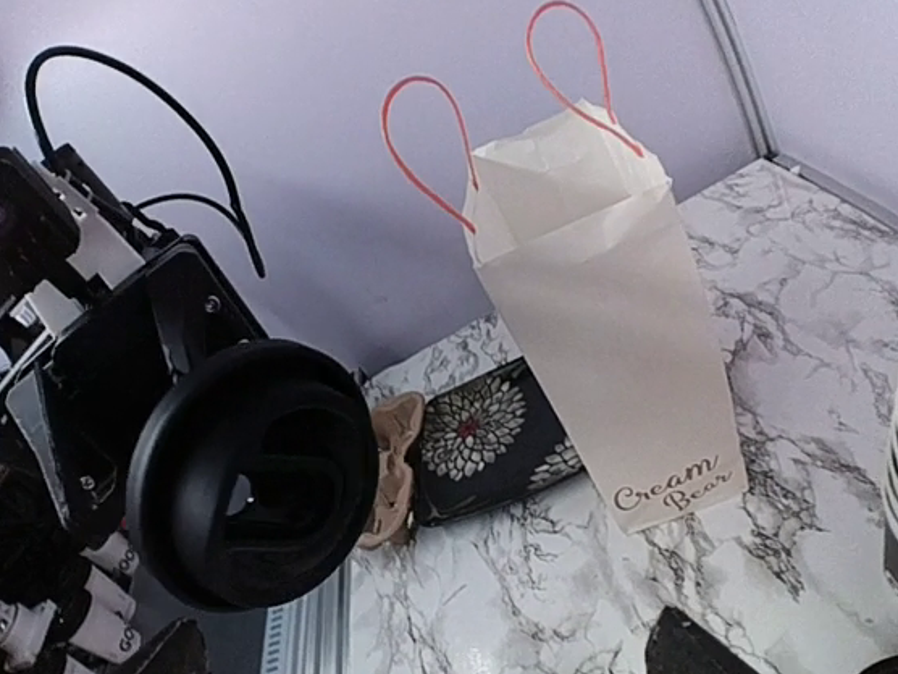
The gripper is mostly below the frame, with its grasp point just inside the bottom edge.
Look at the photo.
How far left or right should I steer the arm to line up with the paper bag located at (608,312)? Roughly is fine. 4in right to line up with the paper bag located at (608,312).
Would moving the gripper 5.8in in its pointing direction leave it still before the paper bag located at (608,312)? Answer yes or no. yes
